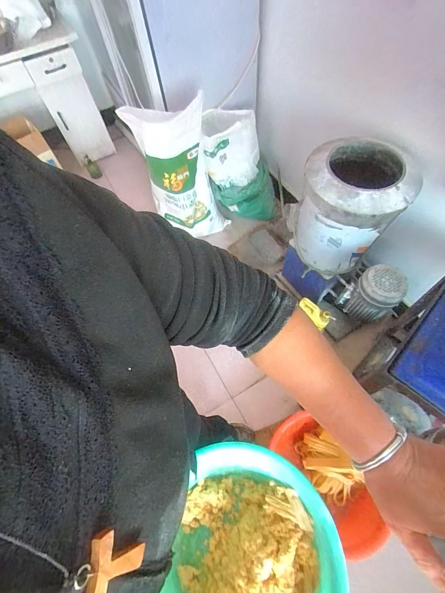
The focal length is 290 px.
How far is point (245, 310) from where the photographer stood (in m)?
0.295

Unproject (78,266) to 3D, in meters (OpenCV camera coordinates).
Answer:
(-0.078, -0.016, 0.155)

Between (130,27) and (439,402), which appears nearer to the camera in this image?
(439,402)

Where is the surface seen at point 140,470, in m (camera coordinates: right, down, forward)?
(-0.051, 0.108, 0.178)

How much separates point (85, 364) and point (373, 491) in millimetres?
315

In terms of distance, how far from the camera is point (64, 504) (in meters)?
0.137

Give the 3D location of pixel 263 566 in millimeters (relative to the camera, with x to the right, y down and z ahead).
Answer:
(85, 556, 589)

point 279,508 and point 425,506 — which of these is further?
point 279,508

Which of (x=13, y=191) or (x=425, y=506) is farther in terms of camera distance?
(x=425, y=506)

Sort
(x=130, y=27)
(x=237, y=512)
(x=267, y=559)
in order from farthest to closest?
1. (x=130, y=27)
2. (x=237, y=512)
3. (x=267, y=559)

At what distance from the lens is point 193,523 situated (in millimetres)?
717

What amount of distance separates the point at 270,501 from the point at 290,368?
54.5cm

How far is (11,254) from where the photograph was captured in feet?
0.453

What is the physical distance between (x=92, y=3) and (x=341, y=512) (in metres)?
2.323

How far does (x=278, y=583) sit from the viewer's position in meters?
0.581

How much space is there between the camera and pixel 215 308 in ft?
0.852

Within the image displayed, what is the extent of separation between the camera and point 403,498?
280mm

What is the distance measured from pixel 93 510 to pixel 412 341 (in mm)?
773

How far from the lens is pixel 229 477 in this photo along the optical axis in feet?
2.498

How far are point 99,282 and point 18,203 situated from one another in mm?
53

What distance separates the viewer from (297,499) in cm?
65.7

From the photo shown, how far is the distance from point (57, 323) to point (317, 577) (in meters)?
0.757

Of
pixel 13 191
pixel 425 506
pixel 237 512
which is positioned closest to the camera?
pixel 13 191
